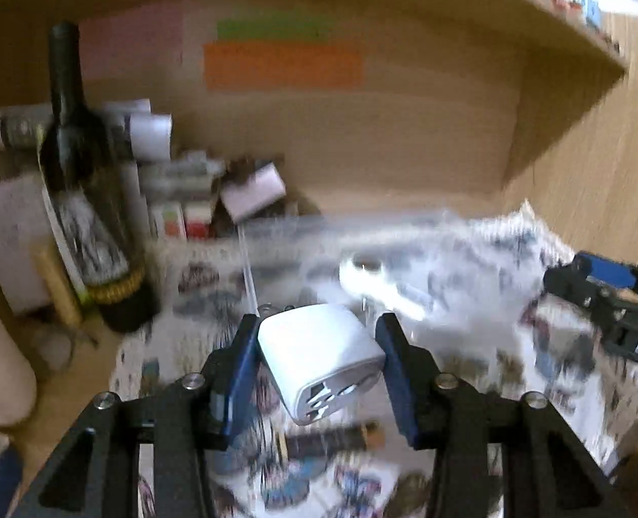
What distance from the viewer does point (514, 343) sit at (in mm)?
280

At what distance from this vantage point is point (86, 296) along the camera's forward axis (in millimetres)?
269

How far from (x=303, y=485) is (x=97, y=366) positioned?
217 mm

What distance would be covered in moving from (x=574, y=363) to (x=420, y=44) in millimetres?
457

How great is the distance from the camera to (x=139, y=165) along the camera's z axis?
0.271 metres

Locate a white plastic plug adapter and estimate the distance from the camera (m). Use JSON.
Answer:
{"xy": [326, 362], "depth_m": 0.090}

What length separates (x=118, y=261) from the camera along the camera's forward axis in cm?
22.9

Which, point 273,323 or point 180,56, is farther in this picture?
point 180,56

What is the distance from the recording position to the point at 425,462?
18.4 centimetres

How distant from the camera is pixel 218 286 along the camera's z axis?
31.9cm

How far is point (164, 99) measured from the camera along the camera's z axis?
0.316 m

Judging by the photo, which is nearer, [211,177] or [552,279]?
[552,279]

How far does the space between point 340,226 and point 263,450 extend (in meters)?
0.243

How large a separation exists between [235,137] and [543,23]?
1.325ft

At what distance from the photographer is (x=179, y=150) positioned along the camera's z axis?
0.330 m

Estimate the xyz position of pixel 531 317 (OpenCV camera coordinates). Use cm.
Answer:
(25.9, 7.5, 31.0)

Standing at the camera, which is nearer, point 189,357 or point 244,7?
point 189,357

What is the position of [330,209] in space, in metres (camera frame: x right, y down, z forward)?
(0.018, -0.075, 0.468)
